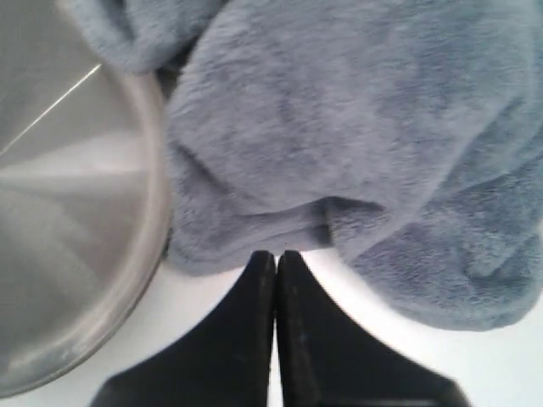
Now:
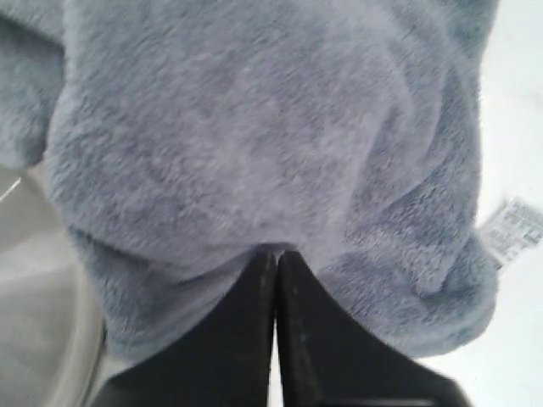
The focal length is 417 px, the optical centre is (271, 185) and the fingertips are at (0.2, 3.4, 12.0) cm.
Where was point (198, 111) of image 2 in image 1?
[347, 60]
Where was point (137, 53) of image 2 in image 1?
out of view
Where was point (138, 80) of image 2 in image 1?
[306, 17]
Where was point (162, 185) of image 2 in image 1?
[287, 125]
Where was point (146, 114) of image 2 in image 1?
[301, 53]
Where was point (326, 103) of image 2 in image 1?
[464, 77]
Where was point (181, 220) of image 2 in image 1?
[289, 161]
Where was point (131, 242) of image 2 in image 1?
[231, 170]
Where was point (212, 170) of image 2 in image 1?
[339, 121]
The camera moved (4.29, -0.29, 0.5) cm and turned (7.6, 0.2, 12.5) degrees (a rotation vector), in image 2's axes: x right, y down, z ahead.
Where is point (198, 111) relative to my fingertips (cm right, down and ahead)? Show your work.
In image 1: (347, 60)
Lens distortion: small
With the camera's turn undone = (347, 60) rotated by (-7.6, -0.2, -12.5) degrees = (321, 105)
Shift in x = 321 − 198 = 123 px
Pixels from centre = 321 − 271 = 50 px
Depth = (focal length × move right − pixels from centre × move ahead) / shift = (417 × 4.29 − 50 × 0.5) / 123 = (1788.93 − 25) / 123 = 1763.93 / 123 = 14.3 cm
Right of the camera = (x − centre x) × depth / focal length = (198 − 271) × 14.3 / 417 = -2.5 cm
Down from the camera = (y − centre y) × depth / focal length = (111 − 185) × 14.3 / 417 = -2.5 cm
Offset = (right, down, depth) − fingertips = (-2.5, -2.5, 14.3) − (0.2, 3.4, 12.0) = (-2.7, -5.9, 2.3) cm
Would the fingertips close on that exact spot? no
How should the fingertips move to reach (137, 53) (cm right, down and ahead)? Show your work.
In image 1: out of view, so can't triangulate
Depth by eye ≈ 13.5 cm
Right of the camera = (x − centre x) × depth / focal length = (137 − 271) × 13.5 / 417 = -4.3 cm
Down from the camera = (y − centre y) × depth / focal length = (53 − 185) × 13.5 / 417 = -4.3 cm
Offset = (right, down, depth) − fingertips = (-4.3, -4.3, 13.5) − (0.2, 3.4, 12.0) = (-4.5, -7.7, 1.5) cm
Would the fingertips close on that exact spot? no
